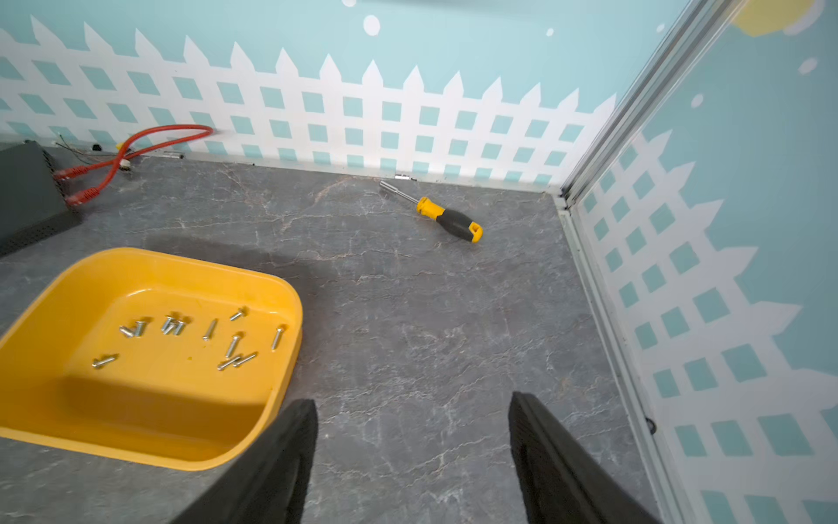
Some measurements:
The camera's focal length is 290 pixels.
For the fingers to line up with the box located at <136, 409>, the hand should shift 28.2 centimeters to the left.
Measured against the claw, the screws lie left.
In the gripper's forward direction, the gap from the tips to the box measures 13.5 centimeters.
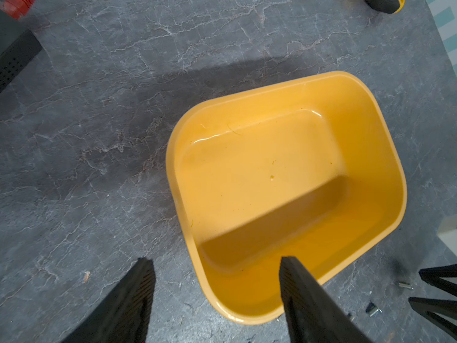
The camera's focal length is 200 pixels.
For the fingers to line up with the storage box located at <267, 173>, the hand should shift 6.4 centimeters to the right.
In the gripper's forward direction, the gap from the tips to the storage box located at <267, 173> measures 14.4 centimeters.
